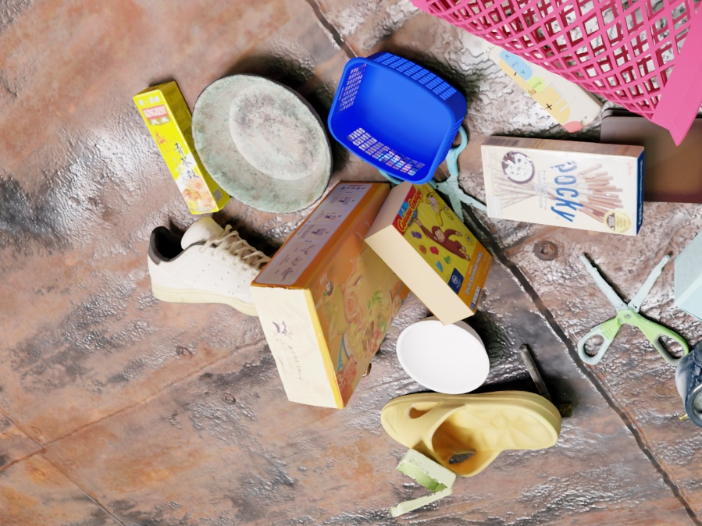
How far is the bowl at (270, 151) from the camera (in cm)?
74.7
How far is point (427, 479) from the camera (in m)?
0.874
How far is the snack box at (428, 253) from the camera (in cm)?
72.7
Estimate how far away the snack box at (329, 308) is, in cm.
73.0
